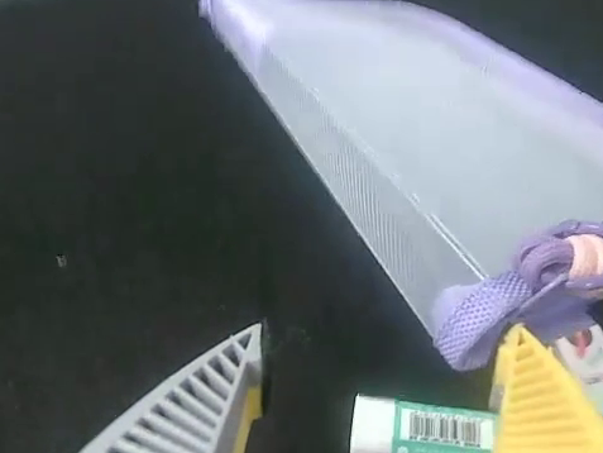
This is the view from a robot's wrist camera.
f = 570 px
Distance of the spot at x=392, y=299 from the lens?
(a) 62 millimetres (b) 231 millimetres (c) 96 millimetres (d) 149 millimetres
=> b
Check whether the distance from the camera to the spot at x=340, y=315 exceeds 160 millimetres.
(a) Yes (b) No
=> a
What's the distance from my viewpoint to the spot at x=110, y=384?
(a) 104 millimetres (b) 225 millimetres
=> b
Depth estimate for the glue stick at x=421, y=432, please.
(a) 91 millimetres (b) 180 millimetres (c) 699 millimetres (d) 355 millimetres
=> b
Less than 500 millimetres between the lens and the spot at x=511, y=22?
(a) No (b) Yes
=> b
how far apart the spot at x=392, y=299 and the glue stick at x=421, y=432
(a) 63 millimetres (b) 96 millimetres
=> a
